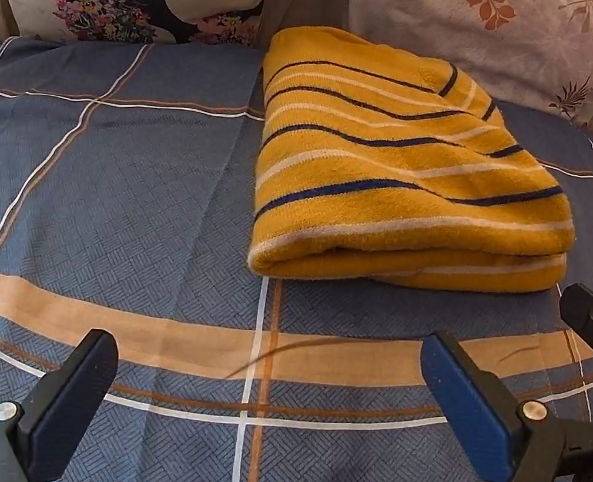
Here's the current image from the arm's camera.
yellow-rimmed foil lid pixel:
No yellow-rimmed foil lid in view.
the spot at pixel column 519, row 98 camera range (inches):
16.6
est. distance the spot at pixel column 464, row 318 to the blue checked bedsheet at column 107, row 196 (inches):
9.3
